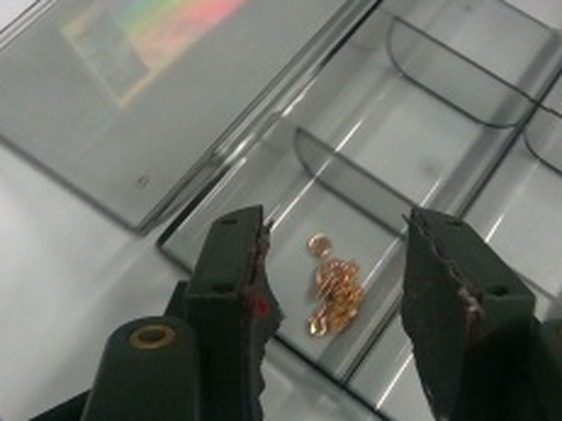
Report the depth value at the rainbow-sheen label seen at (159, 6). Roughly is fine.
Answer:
9 inches.
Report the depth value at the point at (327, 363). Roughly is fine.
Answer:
7 inches.
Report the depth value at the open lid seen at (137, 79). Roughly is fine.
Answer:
8 inches.
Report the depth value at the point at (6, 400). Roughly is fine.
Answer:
6 inches.
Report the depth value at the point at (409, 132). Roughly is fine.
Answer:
8 inches.
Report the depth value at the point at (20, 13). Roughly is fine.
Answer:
9 inches.
